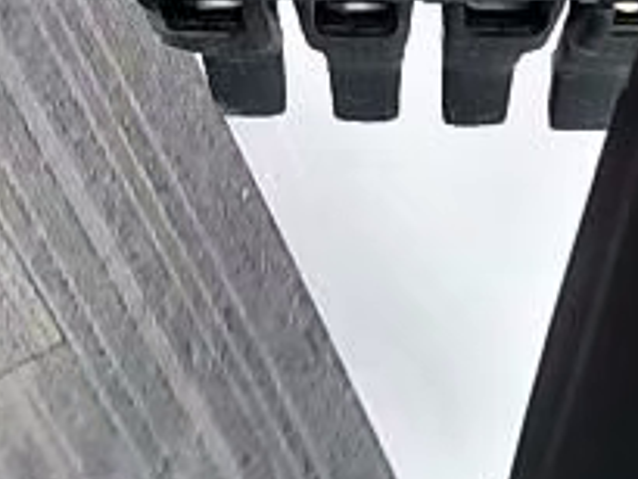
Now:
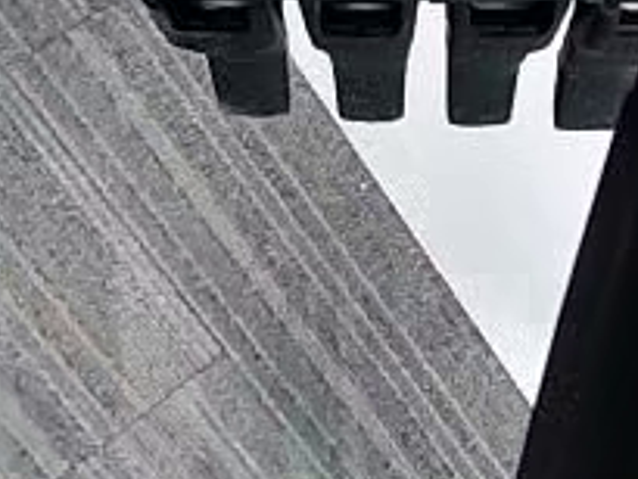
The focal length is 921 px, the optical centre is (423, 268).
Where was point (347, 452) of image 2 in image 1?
[180, 465]
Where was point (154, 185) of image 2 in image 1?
[18, 154]
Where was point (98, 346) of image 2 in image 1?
out of view
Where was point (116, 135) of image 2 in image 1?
out of view
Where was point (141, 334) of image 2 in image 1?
out of view
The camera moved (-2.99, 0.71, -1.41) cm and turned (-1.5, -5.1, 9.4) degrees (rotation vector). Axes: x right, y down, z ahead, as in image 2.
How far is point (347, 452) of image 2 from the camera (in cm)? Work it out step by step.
Same point in image 1: (180, 465)
Lens distortion: small
With the camera's turn undone = (180, 465) rotated by (1.5, 5.1, -9.4) degrees = (299, 466)
Shift in x = 299 − 347 = -48 px
Pixels from centre = 299 − 423 = -124 px
Depth = (focal length × move right − pixels from centre × move ahead) ÷ shift = (921 × (-2.99) − (-124) × (-1.41)) ÷ (-48) = (-2753.79 − 174.84) ÷ (-48) = -2928.63 ÷ (-48) = 61.0 cm
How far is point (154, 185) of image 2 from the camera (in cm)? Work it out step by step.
Same point in image 1: (18, 154)
Lens distortion: small
With the camera's turn undone = (18, 154) rotated by (1.5, 5.1, -9.4) degrees = (97, 193)
Shift in x = 97 − 154 = -57 px
Pixels from centre = 97 − 423 = -326 px
Depth = (focal length × move right − pixels from centre × move ahead) ÷ shift = (921 × (-2.99) − (-326) × (-1.41)) ÷ (-57) = (-2753.79 − 459.66) ÷ (-57) = -3213.45 ÷ (-57) = 56.4 cm
